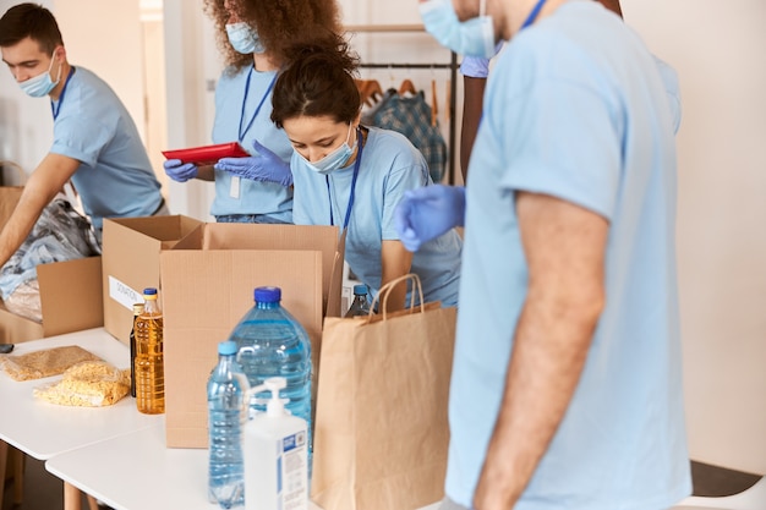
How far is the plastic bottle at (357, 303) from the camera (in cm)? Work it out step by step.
Opposite edges: (361, 283), (351, 317)
Actual size ≈ 7.1 cm
Apparent size = sqrt((361 - 351)^2 + (317 - 283)^2) = 35 px
Focal length ≈ 810 px
Distance from the camera = focal length * actual size / apparent size = 810 * 7.1 / 35 = 164.3 cm
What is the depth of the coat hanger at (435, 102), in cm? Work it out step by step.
Opposite edges: (435, 79), (434, 126)
Actual size ≈ 19.9 cm
Apparent size = sqrt((435 - 434)^2 + (126 - 79)^2) = 47 px
Distance from the camera = focal length * actual size / apparent size = 810 * 19.9 / 47 = 343.0 cm
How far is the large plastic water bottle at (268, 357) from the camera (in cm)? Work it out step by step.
Opposite edges: (260, 287), (309, 470)
Actual size ≈ 31.1 cm
Apparent size = sqrt((309 - 260)^2 + (470 - 287)^2) = 189 px
Distance from the camera = focal length * actual size / apparent size = 810 * 31.1 / 189 = 133.3 cm
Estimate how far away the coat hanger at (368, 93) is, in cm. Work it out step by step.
Opposite edges: (358, 90), (382, 90)
Actual size ≈ 10.4 cm
Apparent size = 382 - 358 = 24 px
Distance from the camera = focal length * actual size / apparent size = 810 * 10.4 / 24 = 351.0 cm
